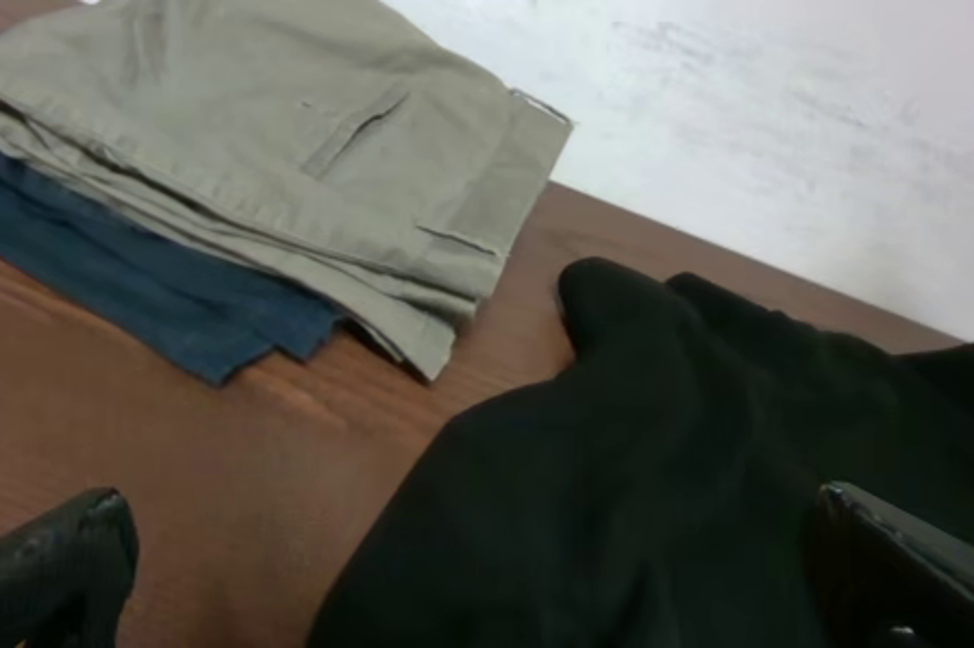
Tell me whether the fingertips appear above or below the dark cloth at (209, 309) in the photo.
Below.
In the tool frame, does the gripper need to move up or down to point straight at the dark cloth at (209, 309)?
Down.
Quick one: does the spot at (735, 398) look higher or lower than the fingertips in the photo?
Higher.
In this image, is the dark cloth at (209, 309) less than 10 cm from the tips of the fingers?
Nope.
